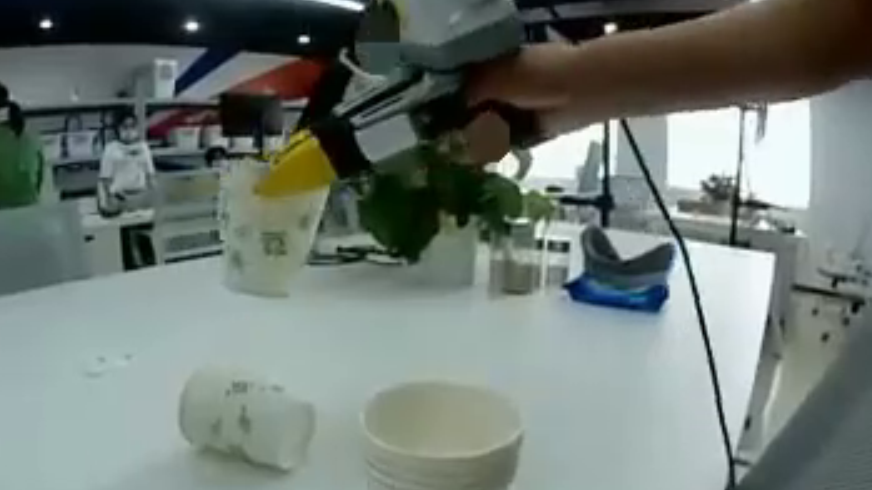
What depth does the camera see the blue cloth at (x=613, y=291) at? Report lengths in cm.
Answer: 80.7 cm
Is it the potted plant at (x=440, y=196) or the white table at (x=71, y=471) that's closer to the camera?
Answer: the white table
Give me a length estimate for the single paper cup at (x=251, y=418). Report lengths in cm.
Answer: 10.3 cm
